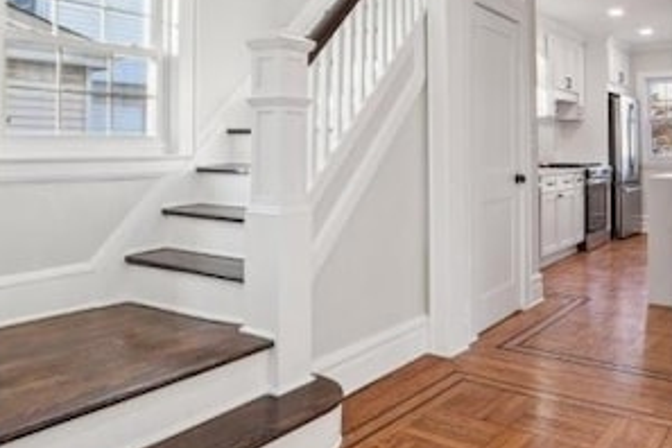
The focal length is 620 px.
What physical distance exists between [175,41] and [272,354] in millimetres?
1813

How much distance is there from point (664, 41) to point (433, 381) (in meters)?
6.90

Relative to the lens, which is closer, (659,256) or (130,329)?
(130,329)

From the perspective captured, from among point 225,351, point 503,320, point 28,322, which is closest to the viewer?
point 225,351

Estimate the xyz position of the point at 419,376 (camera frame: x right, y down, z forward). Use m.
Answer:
(0.42, 0.72, 3.04)

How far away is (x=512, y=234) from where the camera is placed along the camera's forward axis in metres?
3.91

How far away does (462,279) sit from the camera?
335 cm

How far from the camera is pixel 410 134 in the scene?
3.17m

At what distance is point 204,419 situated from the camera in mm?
2197

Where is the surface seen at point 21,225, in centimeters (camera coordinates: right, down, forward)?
(-131, -1, 285)

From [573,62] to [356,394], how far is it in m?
5.58

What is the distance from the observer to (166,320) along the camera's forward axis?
275 cm

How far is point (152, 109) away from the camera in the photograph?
3.36 metres

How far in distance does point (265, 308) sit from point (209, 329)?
29cm

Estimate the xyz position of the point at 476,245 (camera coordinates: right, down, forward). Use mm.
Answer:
(811, 113, 3500)

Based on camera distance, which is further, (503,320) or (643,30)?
(643,30)

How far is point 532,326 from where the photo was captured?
147 inches

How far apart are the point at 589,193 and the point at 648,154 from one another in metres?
2.49

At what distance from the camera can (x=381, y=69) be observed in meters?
2.99

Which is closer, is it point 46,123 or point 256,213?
point 256,213

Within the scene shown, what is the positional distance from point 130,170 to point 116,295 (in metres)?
0.59

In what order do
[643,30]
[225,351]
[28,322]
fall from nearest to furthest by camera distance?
[225,351]
[28,322]
[643,30]

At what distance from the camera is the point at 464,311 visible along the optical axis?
3.38 metres
